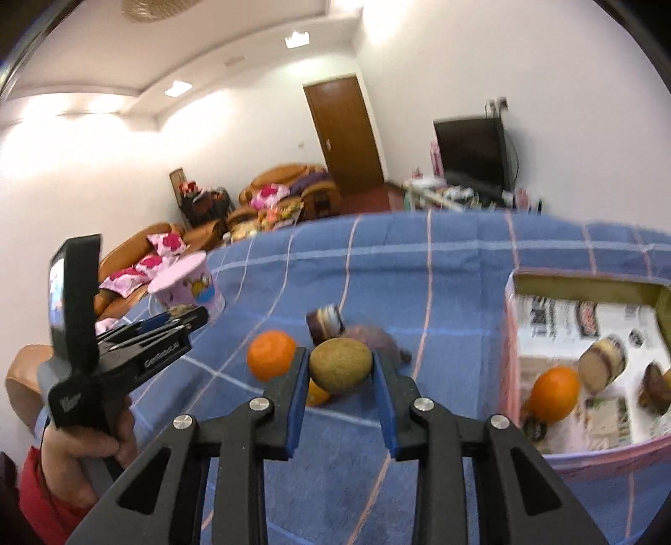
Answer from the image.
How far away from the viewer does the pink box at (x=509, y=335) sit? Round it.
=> 14 cm.
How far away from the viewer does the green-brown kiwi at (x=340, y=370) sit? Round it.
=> 10 cm.
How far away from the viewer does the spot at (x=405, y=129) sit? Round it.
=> 260 cm.
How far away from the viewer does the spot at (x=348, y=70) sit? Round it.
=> 311 cm.
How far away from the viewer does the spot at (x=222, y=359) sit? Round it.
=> 25 cm.
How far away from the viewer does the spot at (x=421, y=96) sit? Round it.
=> 186 cm.
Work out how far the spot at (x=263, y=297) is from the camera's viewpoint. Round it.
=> 33 cm.
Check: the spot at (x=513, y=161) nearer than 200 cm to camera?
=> Yes.
